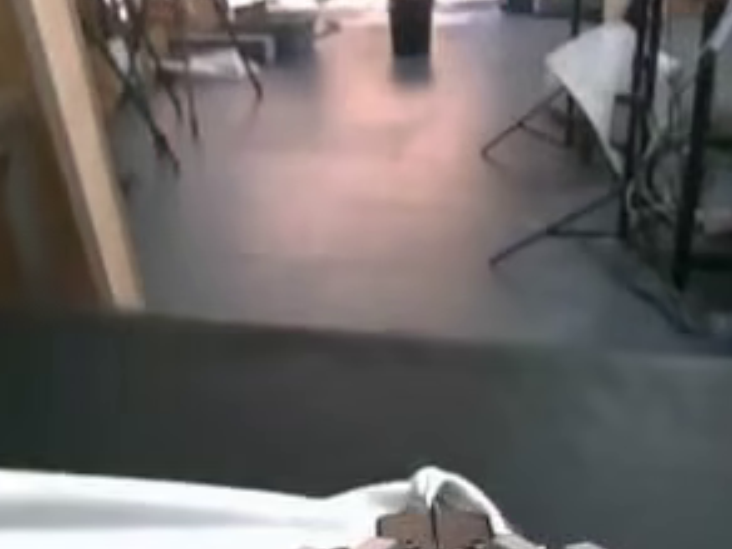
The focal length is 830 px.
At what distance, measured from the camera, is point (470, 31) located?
551.5 centimetres

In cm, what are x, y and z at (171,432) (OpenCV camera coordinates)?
(-9.7, 7.9, 41.1)

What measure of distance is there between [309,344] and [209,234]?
233.9cm

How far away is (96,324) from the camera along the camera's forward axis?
1.691ft

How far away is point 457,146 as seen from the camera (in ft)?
11.225

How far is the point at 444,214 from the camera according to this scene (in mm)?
2793

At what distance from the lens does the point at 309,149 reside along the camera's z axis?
11.490 feet

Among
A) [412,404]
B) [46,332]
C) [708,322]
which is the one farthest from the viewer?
[708,322]

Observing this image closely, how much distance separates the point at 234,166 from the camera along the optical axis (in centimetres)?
335.7

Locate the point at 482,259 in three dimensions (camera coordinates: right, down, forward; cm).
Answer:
(34.9, -4.3, 246.6)

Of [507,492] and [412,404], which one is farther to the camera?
[412,404]

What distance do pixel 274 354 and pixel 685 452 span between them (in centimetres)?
22.6

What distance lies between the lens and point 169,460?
0.393 m

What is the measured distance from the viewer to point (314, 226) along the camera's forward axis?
2.774m

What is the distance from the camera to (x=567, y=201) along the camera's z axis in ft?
9.240

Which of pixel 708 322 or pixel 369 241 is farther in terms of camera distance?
pixel 369 241

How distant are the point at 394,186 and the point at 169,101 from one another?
5.535ft

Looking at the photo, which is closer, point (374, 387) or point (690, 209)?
point (374, 387)

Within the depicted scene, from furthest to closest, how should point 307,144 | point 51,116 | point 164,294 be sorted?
point 307,144
point 164,294
point 51,116

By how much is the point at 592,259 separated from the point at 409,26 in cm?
295.1

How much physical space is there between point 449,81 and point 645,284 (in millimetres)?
2413

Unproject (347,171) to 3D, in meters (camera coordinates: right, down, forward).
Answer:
(-0.070, -0.395, 3.249)

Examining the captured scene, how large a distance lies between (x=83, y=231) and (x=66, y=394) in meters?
0.659
